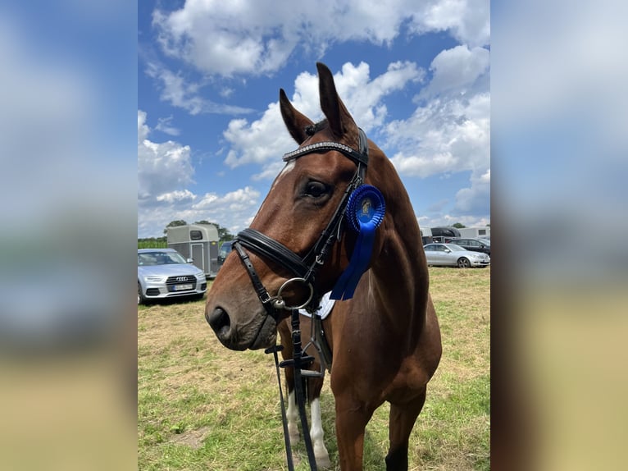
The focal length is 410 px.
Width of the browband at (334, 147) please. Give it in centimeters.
1.8
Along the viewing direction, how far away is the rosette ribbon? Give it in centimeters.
92.4
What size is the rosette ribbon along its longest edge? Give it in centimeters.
27.1
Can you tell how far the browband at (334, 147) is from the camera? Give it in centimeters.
96.0
